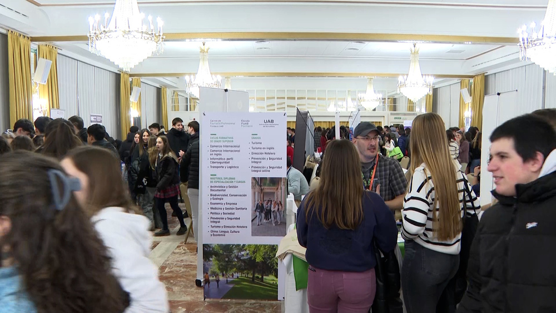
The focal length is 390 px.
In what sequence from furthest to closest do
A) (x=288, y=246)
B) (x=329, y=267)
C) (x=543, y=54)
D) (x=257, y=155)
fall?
(x=543, y=54) → (x=257, y=155) → (x=288, y=246) → (x=329, y=267)

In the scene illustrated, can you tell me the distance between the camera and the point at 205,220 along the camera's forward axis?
353cm

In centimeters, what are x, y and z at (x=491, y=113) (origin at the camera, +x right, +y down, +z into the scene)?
(180, -36, 327)

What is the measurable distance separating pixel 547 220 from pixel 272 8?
766 cm

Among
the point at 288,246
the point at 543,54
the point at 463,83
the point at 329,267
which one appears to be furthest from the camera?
the point at 463,83

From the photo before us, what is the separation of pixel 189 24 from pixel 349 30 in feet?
11.0

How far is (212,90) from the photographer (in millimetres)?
3715

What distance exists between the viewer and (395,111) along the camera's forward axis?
61.6ft

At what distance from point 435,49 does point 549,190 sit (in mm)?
11781

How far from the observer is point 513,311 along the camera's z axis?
1177 mm

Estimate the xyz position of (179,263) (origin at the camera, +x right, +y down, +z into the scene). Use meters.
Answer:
(-1.18, 1.29, 4.66)

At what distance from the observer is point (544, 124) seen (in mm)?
1293

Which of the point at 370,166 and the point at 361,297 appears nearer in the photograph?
the point at 361,297

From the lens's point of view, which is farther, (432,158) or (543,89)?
(543,89)

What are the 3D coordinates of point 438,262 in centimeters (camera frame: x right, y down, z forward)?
(87, 57, 208)

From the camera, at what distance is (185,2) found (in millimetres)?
7637

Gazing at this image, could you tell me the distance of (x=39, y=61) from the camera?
8.56 meters

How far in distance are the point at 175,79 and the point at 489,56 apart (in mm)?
12419

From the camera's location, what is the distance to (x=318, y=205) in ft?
6.82

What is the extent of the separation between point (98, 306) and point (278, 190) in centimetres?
264

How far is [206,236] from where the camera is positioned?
3.54 m

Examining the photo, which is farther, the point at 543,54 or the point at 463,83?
the point at 463,83

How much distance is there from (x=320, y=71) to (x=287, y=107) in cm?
438
